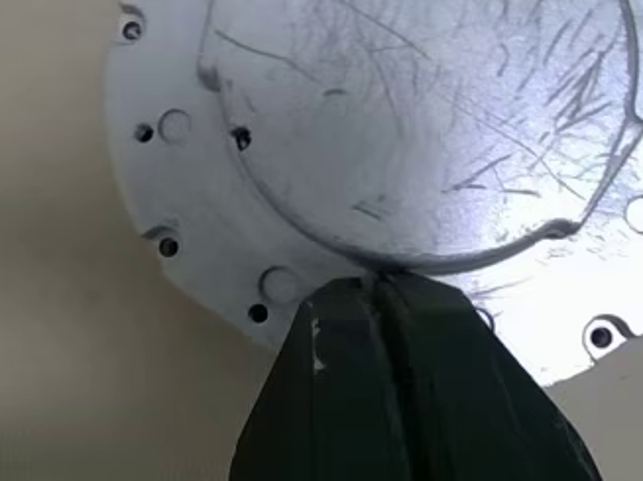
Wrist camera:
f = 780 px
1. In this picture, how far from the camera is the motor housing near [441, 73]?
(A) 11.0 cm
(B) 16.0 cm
(A) 11.0 cm
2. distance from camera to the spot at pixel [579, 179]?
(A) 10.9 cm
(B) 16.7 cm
(A) 10.9 cm
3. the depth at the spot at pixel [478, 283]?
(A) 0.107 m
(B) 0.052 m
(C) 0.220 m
(A) 0.107 m
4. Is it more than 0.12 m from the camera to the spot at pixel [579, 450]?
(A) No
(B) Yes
(A) No
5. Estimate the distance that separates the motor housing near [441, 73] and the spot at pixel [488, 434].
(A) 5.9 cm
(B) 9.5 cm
(A) 5.9 cm
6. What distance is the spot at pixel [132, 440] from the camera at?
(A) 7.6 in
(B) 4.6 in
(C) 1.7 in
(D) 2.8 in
(B) 4.6 in
